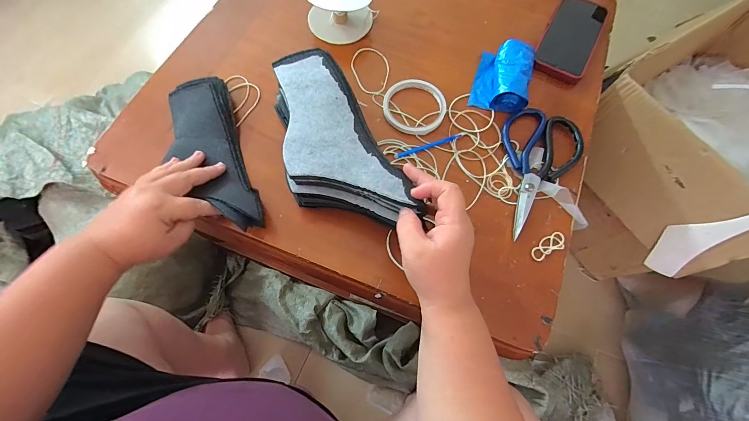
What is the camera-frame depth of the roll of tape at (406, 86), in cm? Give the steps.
Opposite edges: (382, 107), (446, 107)
Actual size across the view ≈ 9.3 cm
Apparent size = 446 − 382 = 64 px
Focal length ≈ 330 px
Distance from the camera = focal length × actual size / apparent size = 330 × 9.3 / 64 = 48.0 cm
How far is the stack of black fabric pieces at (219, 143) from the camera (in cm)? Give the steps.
Opposite edges: (198, 78), (243, 230)
Actual size across the view ≈ 20.2 cm
Apparent size = √((243 − 198)² + (230 − 78)²) = 159 px
Distance from the camera = focal length × actual size / apparent size = 330 × 20.2 / 159 = 41.9 cm
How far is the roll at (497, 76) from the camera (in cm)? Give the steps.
Opposite edges: (510, 38), (497, 111)
Actual size across the view ≈ 10.8 cm
Apparent size = √((510 − 497)² + (111 − 38)²) = 74 px
Distance from the camera = focal length × actual size / apparent size = 330 × 10.8 / 74 = 48.2 cm
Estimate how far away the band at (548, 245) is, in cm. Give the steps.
Opposite edges: (530, 255), (565, 237)
Actual size across the view ≈ 4.8 cm
Apparent size = √((565 − 530)² + (255 − 237)²) = 39 px
Distance from the camera = focal length × actual size / apparent size = 330 × 4.8 / 39 = 40.6 cm
